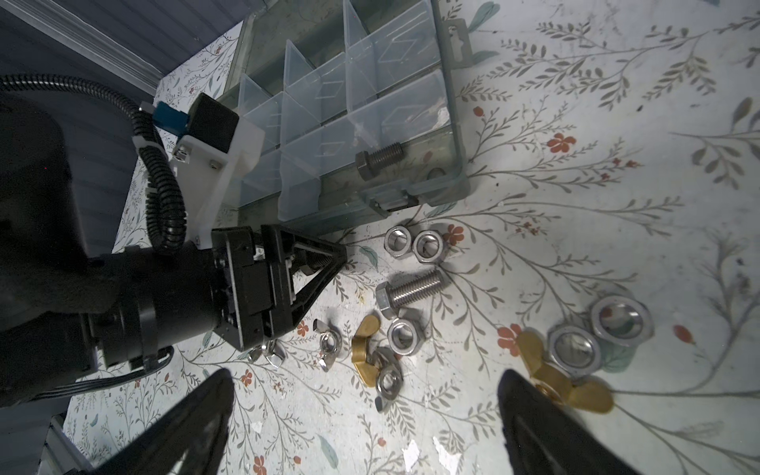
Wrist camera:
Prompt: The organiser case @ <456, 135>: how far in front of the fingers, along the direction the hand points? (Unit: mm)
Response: Moving straight along its axis, the tool tip reaches the level of the organiser case @ <456, 135> after 112 mm.

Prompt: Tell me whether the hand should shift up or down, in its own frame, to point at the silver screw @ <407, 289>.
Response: To aim directly at the silver screw @ <407, 289>, the end effector must shift, in its own frame, down.

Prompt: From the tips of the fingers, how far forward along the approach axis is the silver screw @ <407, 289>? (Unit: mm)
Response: In the pointing direction, the distance still to close between the jaws and the silver screw @ <407, 289> is 96 mm.

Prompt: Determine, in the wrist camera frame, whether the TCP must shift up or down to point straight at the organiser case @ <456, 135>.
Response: Pointing the TCP at the organiser case @ <456, 135> means moving it in the image up.

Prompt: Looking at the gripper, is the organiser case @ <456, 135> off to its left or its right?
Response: Relative to the end effector, the organiser case @ <456, 135> falls on the right.

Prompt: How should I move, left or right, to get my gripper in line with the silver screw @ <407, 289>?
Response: Compared with the jaws, the silver screw @ <407, 289> is off to the right.

